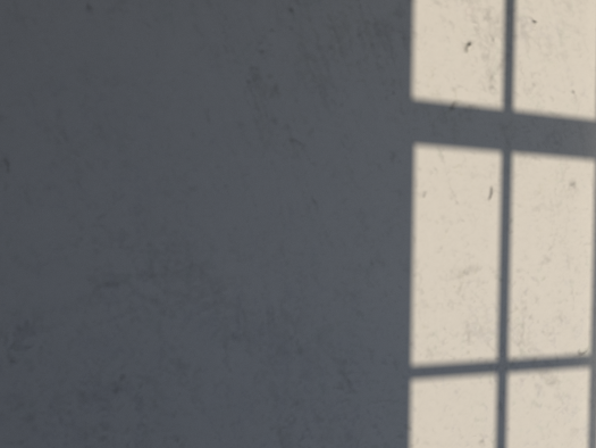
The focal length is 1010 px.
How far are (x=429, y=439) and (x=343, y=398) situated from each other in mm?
300

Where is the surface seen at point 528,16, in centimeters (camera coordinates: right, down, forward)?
(65, -59, 284)

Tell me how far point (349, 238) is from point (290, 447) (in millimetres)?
545

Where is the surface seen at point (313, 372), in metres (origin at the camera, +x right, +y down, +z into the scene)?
(0.04, 0.37, 2.52)

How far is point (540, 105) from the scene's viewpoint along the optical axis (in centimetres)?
286

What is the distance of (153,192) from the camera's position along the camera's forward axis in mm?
2340

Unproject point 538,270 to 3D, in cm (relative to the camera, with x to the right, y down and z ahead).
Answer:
(69, 13, 285)

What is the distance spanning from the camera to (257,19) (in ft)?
8.08

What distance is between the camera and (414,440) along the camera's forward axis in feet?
8.70

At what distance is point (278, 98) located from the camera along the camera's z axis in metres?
2.49

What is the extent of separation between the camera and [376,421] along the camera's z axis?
2.60 metres

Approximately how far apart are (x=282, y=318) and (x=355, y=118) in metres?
0.54

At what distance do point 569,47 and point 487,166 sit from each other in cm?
47

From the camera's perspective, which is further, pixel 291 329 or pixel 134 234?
pixel 291 329

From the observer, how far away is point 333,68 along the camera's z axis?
2.55m

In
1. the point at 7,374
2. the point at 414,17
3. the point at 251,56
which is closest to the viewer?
the point at 7,374

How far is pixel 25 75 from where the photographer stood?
2221 millimetres

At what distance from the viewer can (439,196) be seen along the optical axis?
8.85 ft

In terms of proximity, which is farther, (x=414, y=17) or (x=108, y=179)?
(x=414, y=17)

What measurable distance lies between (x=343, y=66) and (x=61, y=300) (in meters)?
0.90

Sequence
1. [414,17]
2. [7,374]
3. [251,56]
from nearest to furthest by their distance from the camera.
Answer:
[7,374] → [251,56] → [414,17]

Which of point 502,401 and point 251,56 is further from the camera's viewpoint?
point 502,401

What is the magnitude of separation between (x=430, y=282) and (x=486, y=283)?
0.19 metres
